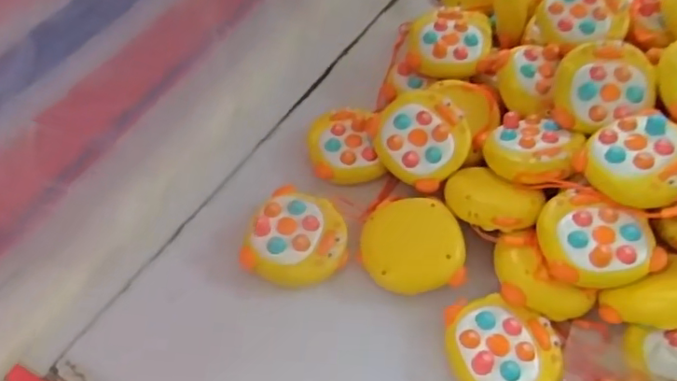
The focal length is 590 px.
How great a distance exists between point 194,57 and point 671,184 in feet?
1.548

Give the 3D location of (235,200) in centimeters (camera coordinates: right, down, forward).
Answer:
(-9.7, 0.9, 55.1)

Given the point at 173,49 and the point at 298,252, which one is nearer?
the point at 298,252

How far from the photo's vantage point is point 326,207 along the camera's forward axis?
51.3cm

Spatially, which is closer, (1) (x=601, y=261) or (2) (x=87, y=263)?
(1) (x=601, y=261)

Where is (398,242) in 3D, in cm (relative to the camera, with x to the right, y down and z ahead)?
(5.0, 4.3, 48.9)

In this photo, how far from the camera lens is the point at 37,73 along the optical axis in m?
0.604

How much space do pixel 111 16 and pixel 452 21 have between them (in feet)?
1.263

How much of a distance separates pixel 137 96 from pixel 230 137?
111 millimetres

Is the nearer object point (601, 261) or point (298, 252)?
point (601, 261)

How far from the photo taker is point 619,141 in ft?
1.580

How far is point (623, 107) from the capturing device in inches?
20.24

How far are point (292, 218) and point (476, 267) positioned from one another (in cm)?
16.0

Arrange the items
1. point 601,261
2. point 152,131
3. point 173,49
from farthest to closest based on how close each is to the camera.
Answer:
point 173,49 > point 152,131 > point 601,261

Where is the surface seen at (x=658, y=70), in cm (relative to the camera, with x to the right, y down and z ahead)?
(28.5, -10.6, 52.1)

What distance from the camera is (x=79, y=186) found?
51.6cm

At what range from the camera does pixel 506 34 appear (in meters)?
0.649

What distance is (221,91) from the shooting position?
599 mm

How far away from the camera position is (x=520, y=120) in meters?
0.553

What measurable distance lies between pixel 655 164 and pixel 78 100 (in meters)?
0.523

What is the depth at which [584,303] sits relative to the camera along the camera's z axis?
0.470 metres

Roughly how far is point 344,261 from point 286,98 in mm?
206

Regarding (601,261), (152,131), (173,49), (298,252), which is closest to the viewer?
(601,261)
